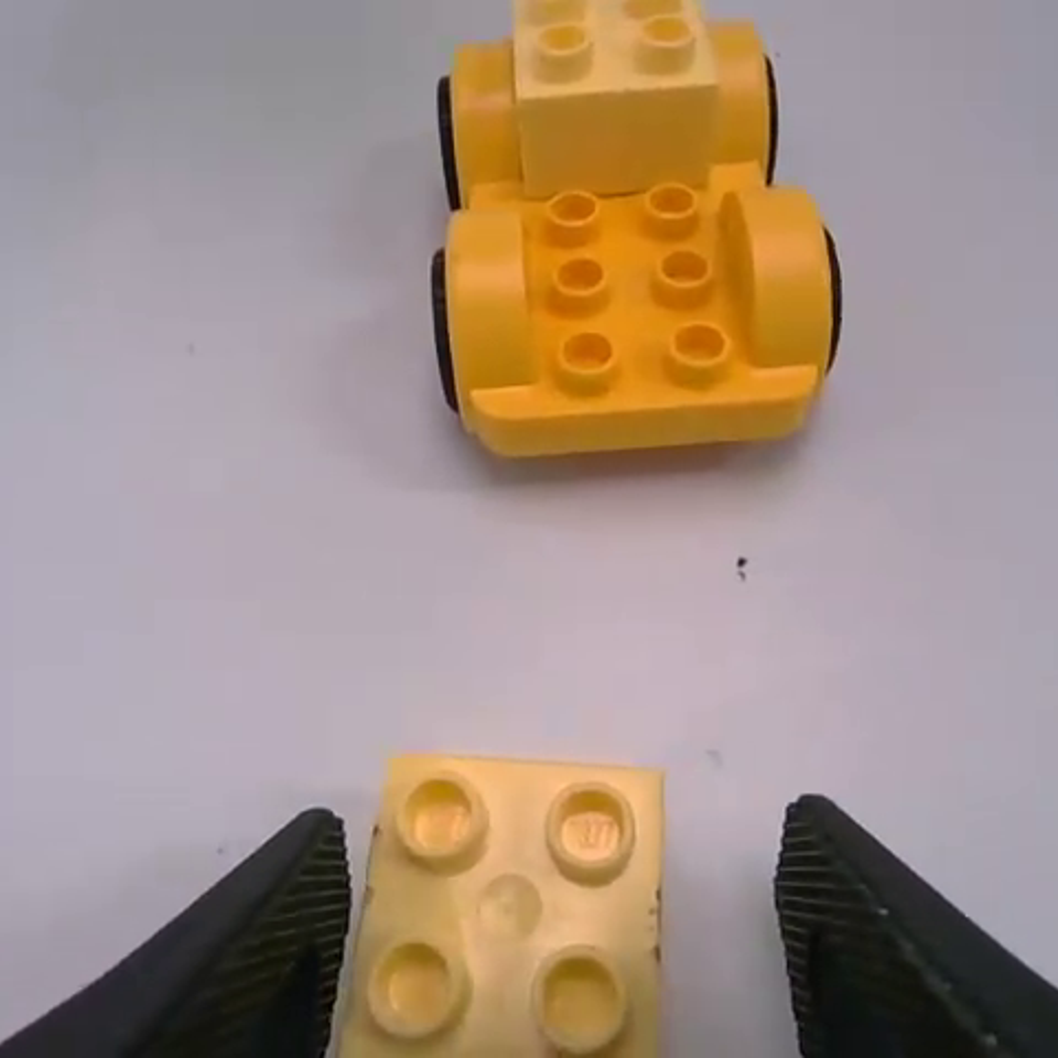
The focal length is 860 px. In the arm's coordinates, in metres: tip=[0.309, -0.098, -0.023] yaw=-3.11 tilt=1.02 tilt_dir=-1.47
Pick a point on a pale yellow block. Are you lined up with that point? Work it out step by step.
Pale yellow block: at (613, 113)
Going straight down, the gripper lands at: (565, 849)
Gap right in the image ≈ 0.009 m
Gap up in the image ≈ 0.106 m
Image right, in the arm's axes = (cos(yaw), sin(yaw)) = (cos(-3.11), sin(-3.11)) = (-1.000, -0.032)
Image up, in the arm's axes = (-sin(yaw), cos(yaw)) = (0.032, -1.000)
Move = gap right × image right + gap up × image up = 0.009 × (-1.000, -0.032) + 0.106 × (0.032, -1.000) = (-0.006, -0.106) m
Goal = tip + move = (0.309, -0.098) + (-0.006, -0.106) = (0.303, -0.204) m
Length of the move = √((-0.006)² + (-0.106)²) = 0.106 m
Lined up (within 0.02 m)? 0.106 ≥ 0.02, so no
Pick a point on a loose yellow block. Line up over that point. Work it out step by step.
Loose yellow block: at (510, 904)
Going straight down, the gripper lands at: (565, 849)
Gap right in the image ≈ -0.006 m
Gap up in the image ≈ -0.007 m
Image right, in the arm's axes = (cos(yaw), sin(yaw)) = (cos(-3.11), sin(-3.11)) = (-1.000, -0.032)
Image up, in the arm's axes = (-sin(yaw), cos(yaw)) = (0.032, -1.000)
Move = gap right × image right + gap up × image up = -0.006 × (-1.000, -0.032) + (-0.007) × (0.032, -1.000) = (0.006, 0.007) m
Goal = tip + move = (0.309, -0.098) + (0.006, 0.007) = (0.315, -0.091) m
Length of the move = √(0.006² + 0.007²) = 0.009 m
Already lined up (within 0.02 m)? 0.009 < 0.02, so yes
